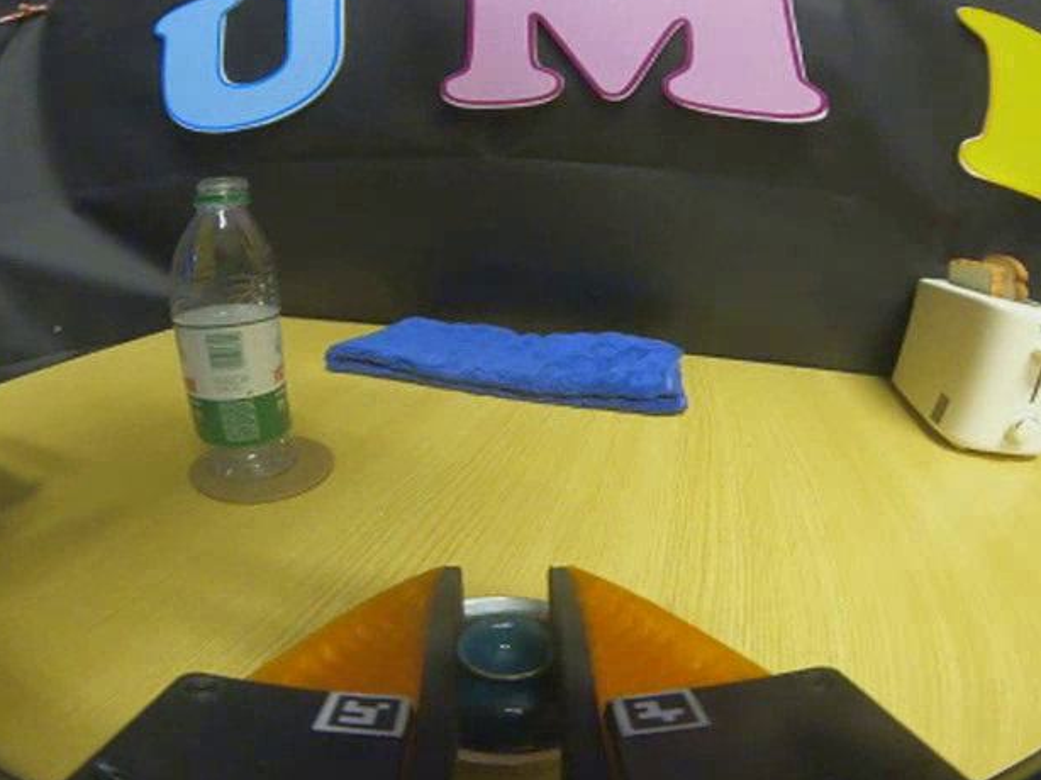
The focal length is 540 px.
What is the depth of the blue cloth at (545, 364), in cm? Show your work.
Physical span ≈ 37.5 cm
Edges: (337, 343), (680, 378)
Span in the image = √((680 − 337)² + (378 − 343)²) = 345 px
Depth = focal length × physical span / span in the image = 540 × 37.5 / 345 = 58.7 cm
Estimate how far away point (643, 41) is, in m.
0.442
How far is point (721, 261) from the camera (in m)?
0.563
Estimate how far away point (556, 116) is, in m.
0.520
